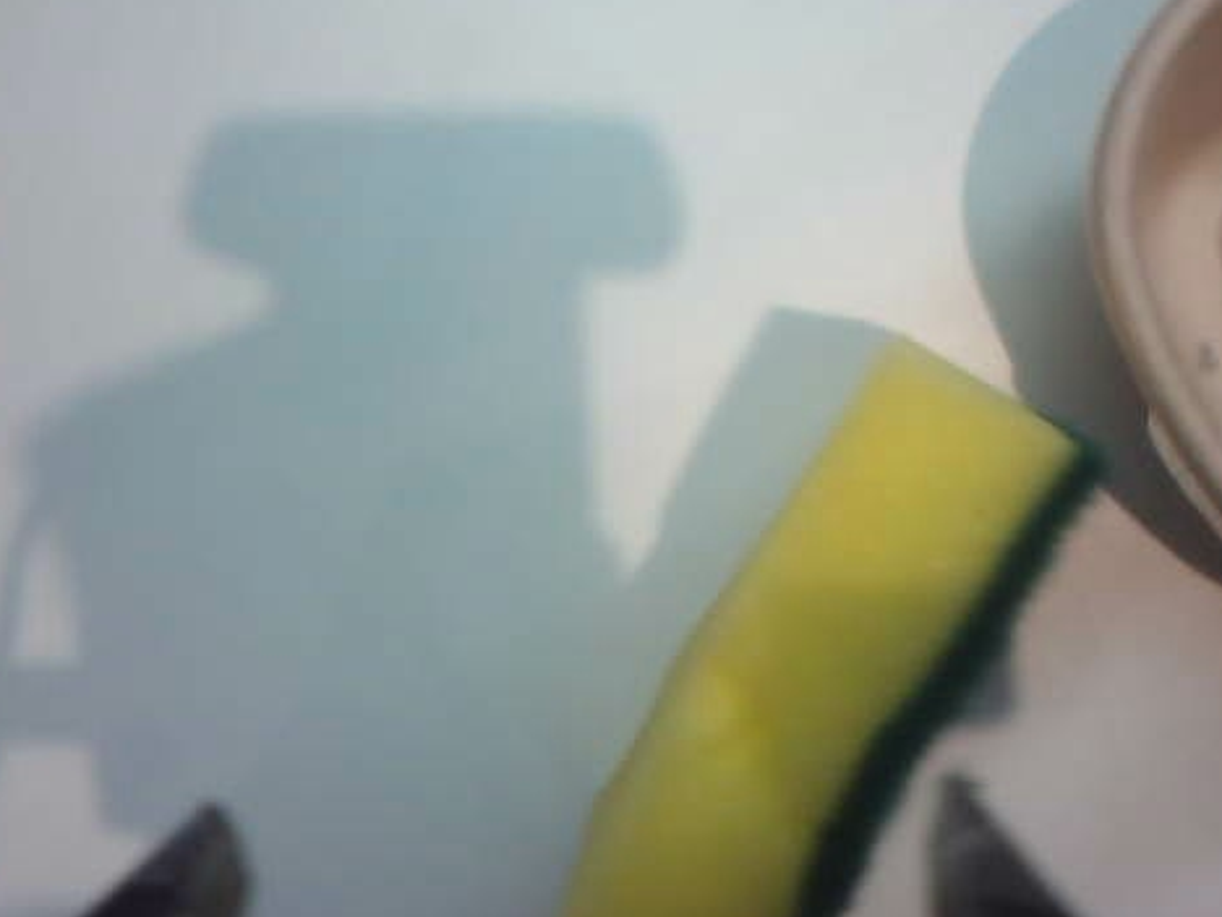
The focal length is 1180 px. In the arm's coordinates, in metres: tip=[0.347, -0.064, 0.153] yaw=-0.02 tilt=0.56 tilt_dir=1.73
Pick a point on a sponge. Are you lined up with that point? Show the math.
Sponge: at (865, 612)
Spot straight below the gripper: (717, 604)
Gap right in the image ≈ 0.025 m
Gap up in the image ≈ 0.007 m
Image right, in the arm's axes = (cos(yaw), sin(yaw)) = (cos(-0.02), sin(-0.02)) = (1.000, -0.020)
Image up, in the arm's axes = (-sin(yaw), cos(yaw)) = (0.020, 1.000)
Move = gap right * image right + gap up * image up = 0.025 * (1.000, -0.020) + 0.007 * (0.020, 1.000) = (0.025, 0.007) m
Target = tip + move = (0.347, -0.064) + (0.025, 0.007) = (0.372, -0.057) m
Length of the move = sqrt(0.025^2 + 0.007^2) = 0.026 m
Lined up (within 0.02 m)? 0.026 >= 0.02, so no
